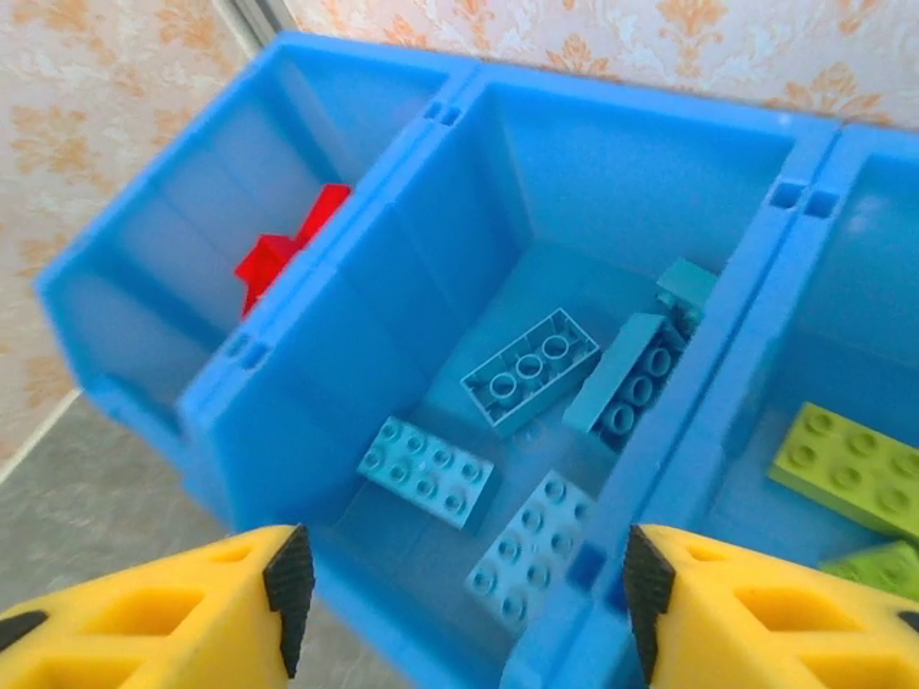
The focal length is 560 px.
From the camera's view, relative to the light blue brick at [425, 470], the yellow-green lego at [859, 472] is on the right.
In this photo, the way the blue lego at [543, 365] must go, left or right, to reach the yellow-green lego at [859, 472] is right.
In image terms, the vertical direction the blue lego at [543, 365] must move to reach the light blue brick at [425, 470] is down.
